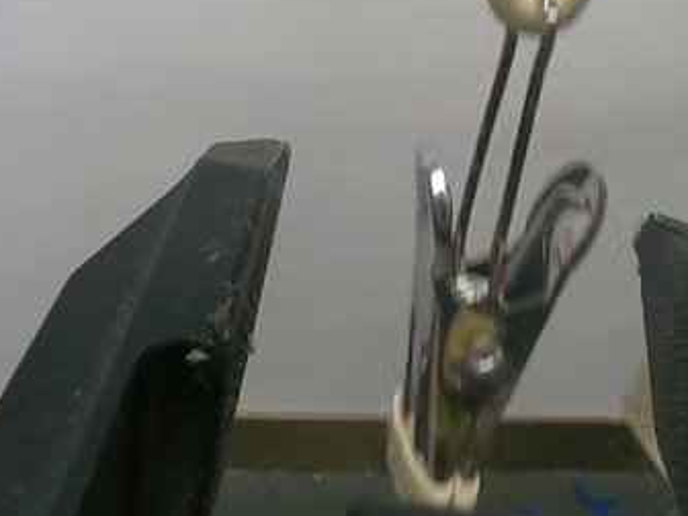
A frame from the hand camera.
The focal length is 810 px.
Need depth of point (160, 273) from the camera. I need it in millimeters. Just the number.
72
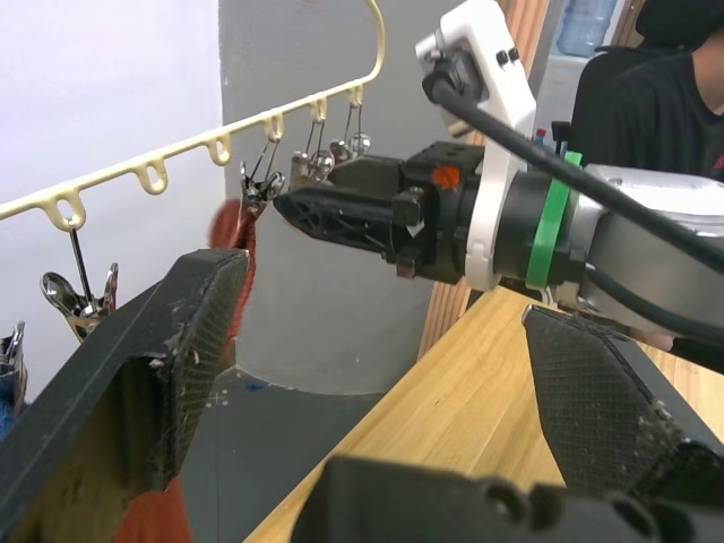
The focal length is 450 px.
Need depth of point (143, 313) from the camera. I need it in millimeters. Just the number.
69
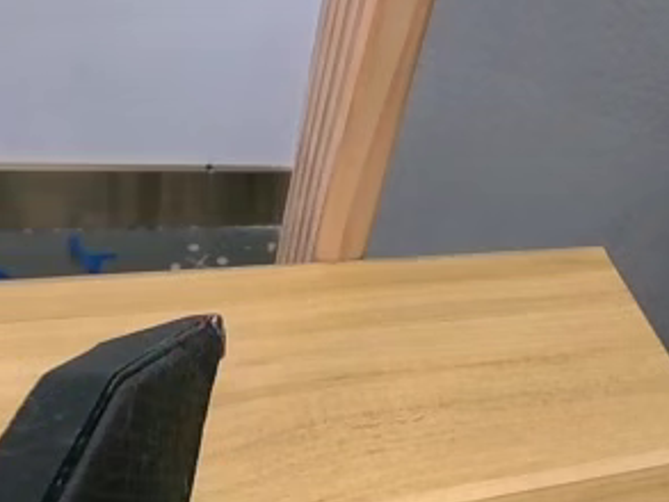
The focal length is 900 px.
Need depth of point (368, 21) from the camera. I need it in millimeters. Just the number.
328
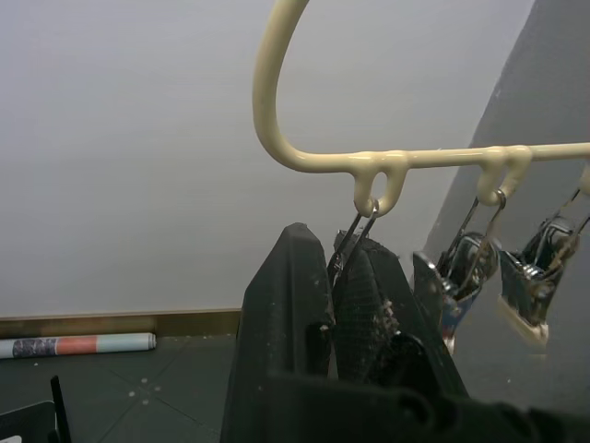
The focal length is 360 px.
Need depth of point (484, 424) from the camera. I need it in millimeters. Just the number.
56
